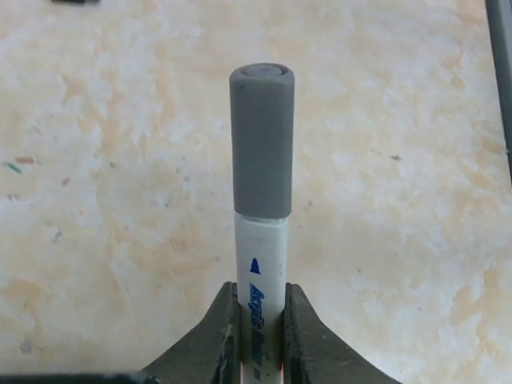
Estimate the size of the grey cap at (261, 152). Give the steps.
Physical span ≈ 3.1 cm
Endpoints: (261, 63), (261, 217)
Span in pixels = 217 - 63 = 154 px
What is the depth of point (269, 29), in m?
0.35
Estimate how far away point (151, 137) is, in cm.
28.1
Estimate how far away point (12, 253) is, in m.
0.23
